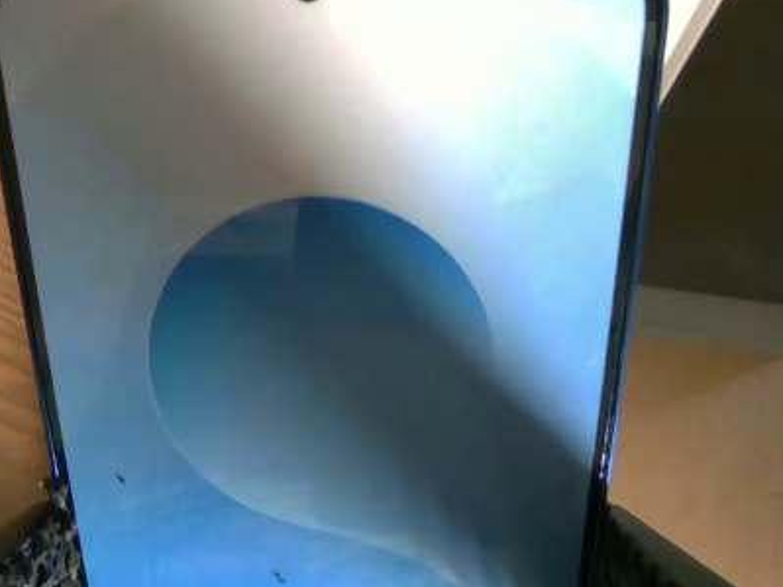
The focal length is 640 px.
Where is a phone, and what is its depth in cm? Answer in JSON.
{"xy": [322, 146], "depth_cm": 7.1}
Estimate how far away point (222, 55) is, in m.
0.068
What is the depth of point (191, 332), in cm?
7.9
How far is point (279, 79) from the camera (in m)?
0.069
